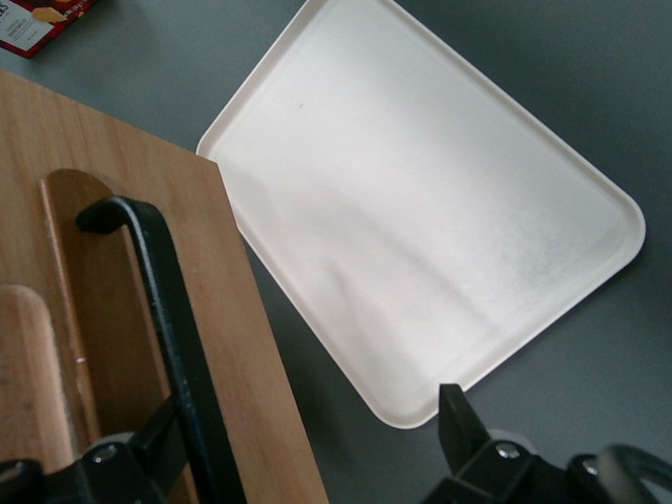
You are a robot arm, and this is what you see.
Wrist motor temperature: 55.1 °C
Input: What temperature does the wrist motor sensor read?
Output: 55.1 °C
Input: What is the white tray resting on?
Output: The white tray is resting on a dark grey surface.
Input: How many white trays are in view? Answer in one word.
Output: One
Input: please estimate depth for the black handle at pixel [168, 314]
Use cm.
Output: 13.2
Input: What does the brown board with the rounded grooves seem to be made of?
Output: Wood
